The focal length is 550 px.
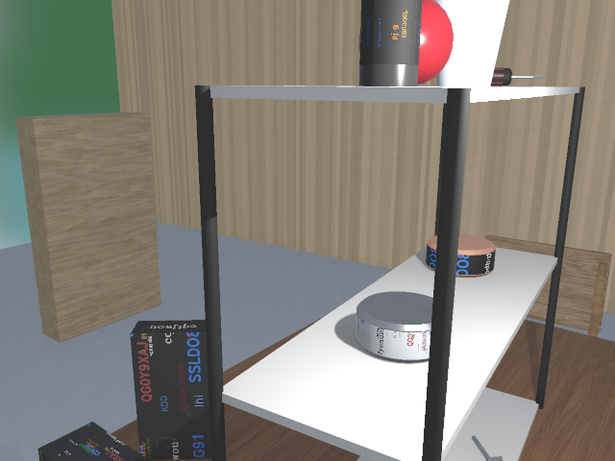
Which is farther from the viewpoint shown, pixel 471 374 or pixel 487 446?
pixel 487 446

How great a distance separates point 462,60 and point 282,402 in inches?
13.68

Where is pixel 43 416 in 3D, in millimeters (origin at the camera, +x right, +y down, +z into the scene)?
(-1139, 803, 2379)

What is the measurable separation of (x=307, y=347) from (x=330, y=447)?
0.974ft

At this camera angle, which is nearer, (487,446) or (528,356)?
(487,446)

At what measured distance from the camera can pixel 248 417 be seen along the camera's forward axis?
792 mm

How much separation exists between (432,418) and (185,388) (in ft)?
1.403

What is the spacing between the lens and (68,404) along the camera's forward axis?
2.465 meters

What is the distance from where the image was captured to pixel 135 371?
0.667m

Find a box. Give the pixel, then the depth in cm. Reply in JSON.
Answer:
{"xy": [171, 389], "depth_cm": 67.6}

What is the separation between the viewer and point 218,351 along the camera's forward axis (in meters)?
0.411

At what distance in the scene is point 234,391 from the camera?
42.4cm

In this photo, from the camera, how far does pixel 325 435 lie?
14.78 inches

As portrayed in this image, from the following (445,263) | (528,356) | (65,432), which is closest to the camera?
(445,263)

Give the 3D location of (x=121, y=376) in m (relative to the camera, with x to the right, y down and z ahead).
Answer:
(-0.912, 0.718, 2.701)

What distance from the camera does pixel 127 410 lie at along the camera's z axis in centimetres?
242.5

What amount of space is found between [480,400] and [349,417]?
50.3 cm

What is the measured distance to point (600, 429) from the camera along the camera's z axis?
0.769 meters

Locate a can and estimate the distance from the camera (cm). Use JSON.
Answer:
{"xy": [395, 326], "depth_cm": 46.1}
